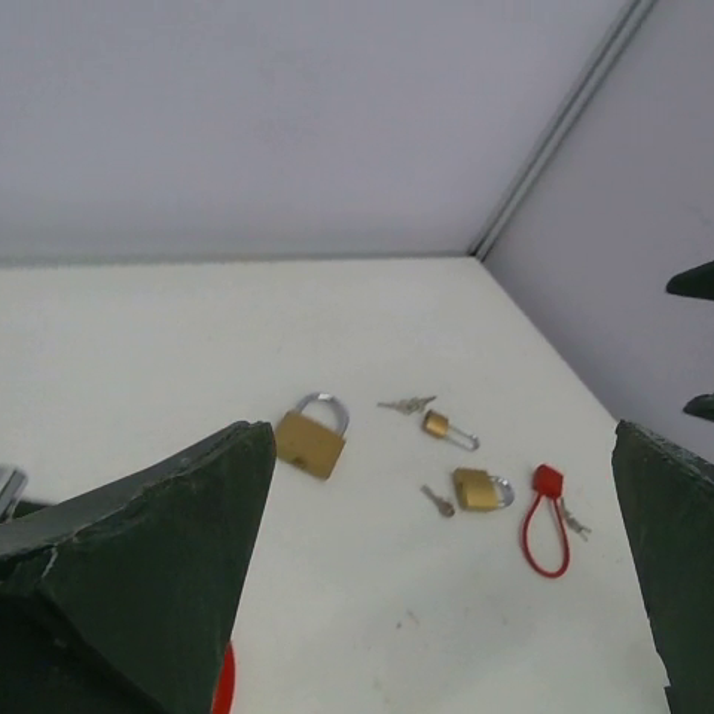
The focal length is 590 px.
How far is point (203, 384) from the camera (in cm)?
57.5
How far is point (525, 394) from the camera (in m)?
0.824
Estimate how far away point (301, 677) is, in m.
0.435
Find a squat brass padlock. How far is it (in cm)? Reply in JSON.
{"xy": [308, 445], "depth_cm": 56.3}
